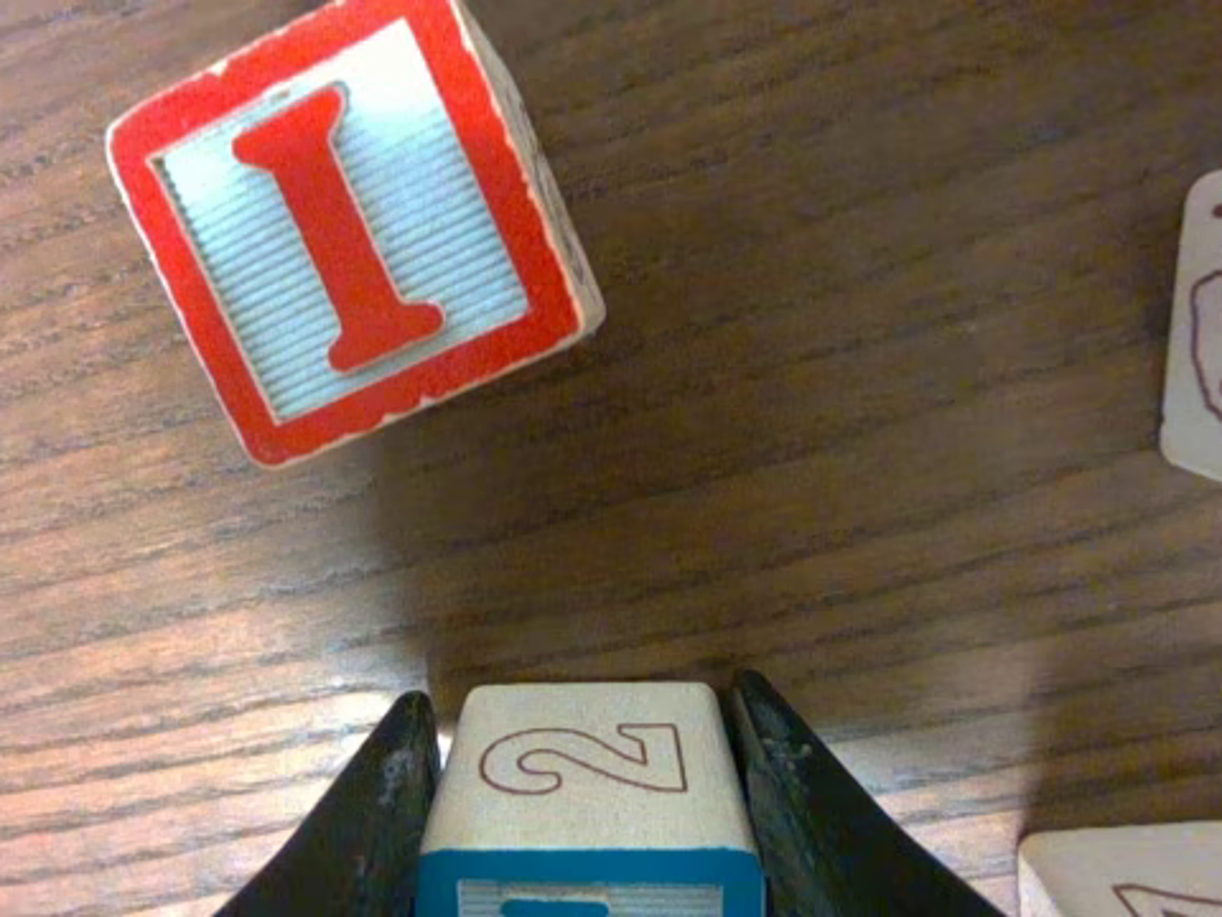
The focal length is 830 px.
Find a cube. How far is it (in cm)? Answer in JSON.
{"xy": [586, 826], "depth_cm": 7.8}
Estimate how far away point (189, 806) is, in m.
0.11
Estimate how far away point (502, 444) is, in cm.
9.5
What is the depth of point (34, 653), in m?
0.11
